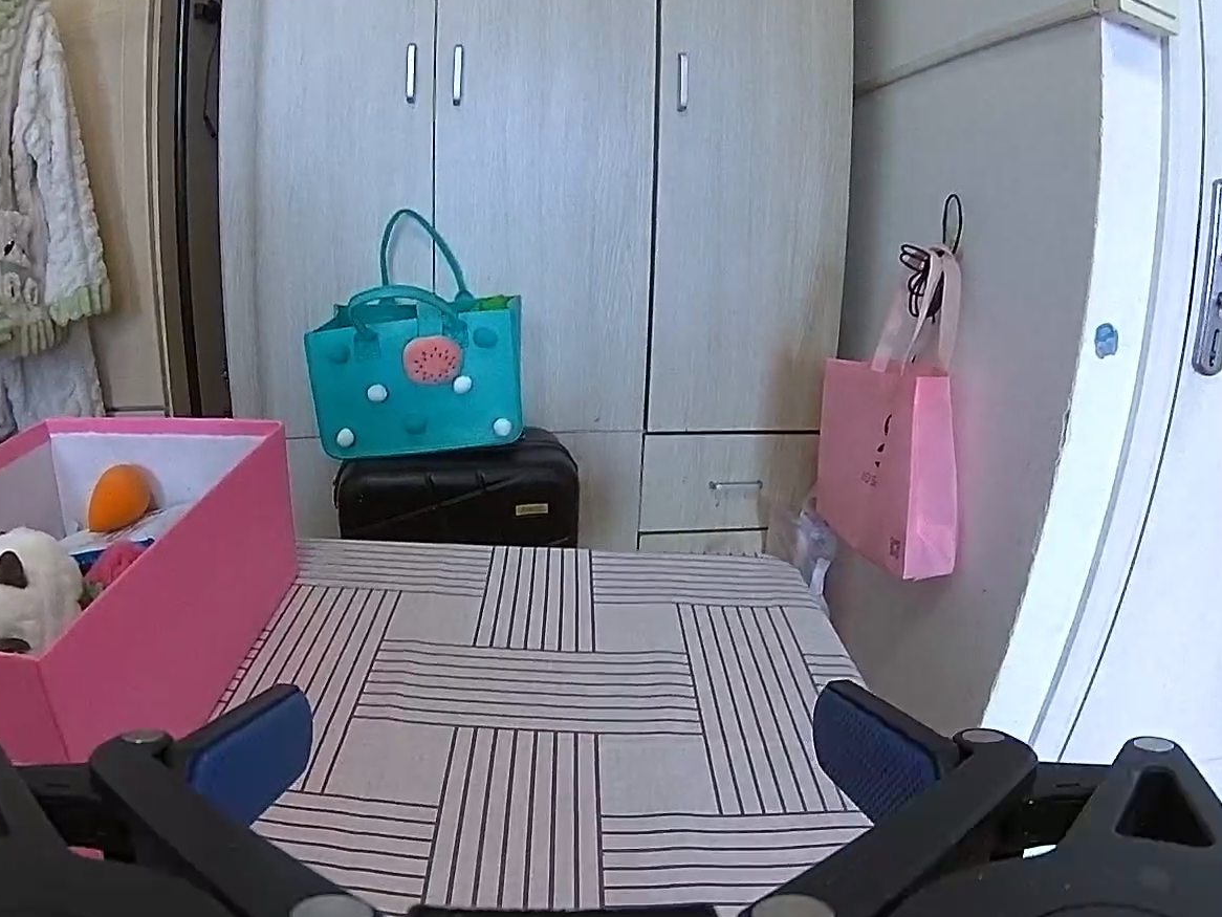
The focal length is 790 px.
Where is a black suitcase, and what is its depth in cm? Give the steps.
Pixel: (458, 495)
Endpoints: (333, 487), (579, 487)
Size in the image = 579 - 333 = 246 px
Physical size ≈ 35.4 cm
Distance = focal length * physical size / size in the image = 790 * 35.4 / 246 = 113.7 cm
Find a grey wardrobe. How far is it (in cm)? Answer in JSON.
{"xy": [539, 104], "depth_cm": 111.0}
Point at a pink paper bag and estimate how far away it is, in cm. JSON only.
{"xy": [892, 457], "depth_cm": 96.7}
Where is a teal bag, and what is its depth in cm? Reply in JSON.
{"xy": [415, 388], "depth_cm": 108.6}
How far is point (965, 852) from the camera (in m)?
0.066
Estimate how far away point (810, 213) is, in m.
1.216
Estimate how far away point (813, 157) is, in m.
1.179
